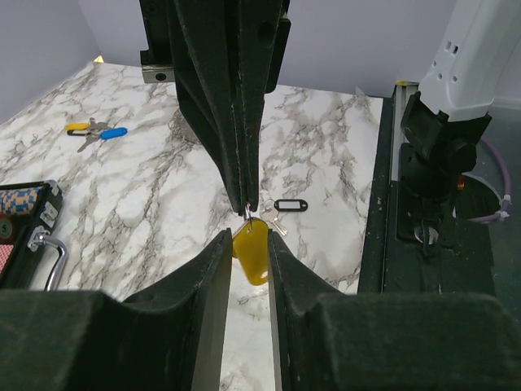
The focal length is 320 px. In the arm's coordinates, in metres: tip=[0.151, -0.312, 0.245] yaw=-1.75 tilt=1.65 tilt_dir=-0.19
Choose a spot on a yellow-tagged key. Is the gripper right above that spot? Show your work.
Yellow-tagged key: pixel (250, 238)
Spot straight below the gripper: (250, 248)
Gap right in the image ≈ 0.000 m
Gap up in the image ≈ 0.005 m
Image right, in the arm's axes = (cos(yaw), sin(yaw)) = (cos(-1.75), sin(-1.75)) = (-0.178, -0.984)
Image up, in the arm's axes = (-sin(yaw), cos(yaw)) = (0.984, -0.178)
Move = gap right × image right + gap up × image up = 0.000 × (-0.178, -0.984) + 0.005 × (0.984, -0.178) = (0.005, -0.001) m
Goal = tip + move = (0.151, -0.312) + (0.005, -0.001) = (0.156, -0.313) m
Length of the move = √(0.005² + (-0.001)²) = 0.005 m
Lined up (within 0.02 m)? 0.005 < 0.02, so yes
